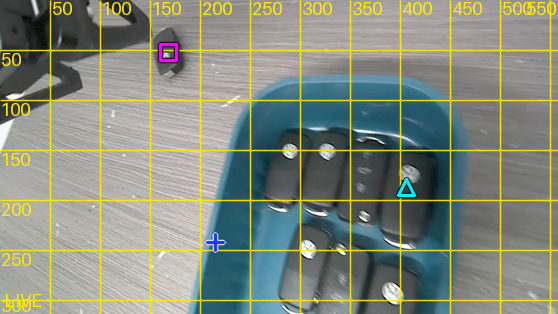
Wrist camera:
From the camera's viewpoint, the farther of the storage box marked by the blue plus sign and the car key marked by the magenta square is the car key.
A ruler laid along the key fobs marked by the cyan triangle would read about 6.3 cm.
